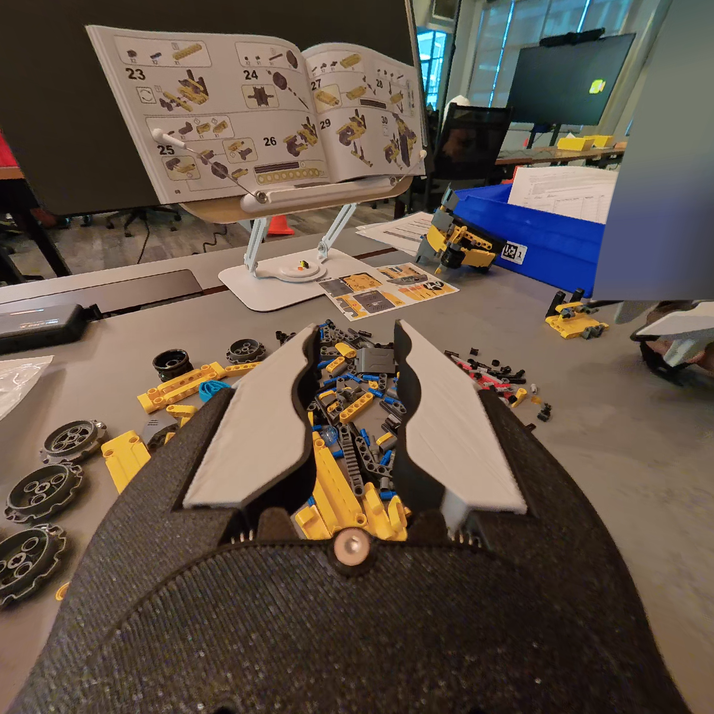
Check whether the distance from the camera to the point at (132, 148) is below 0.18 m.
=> No
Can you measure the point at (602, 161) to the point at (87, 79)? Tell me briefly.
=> Close to 5.03 m.
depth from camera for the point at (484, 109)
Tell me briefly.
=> Somewhere near 1.73 m.
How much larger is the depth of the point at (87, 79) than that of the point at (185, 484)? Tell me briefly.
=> 0.17 m farther.
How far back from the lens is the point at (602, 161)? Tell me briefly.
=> That's 3.56 m.
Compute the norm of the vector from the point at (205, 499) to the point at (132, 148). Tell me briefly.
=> It's about 0.32 m.
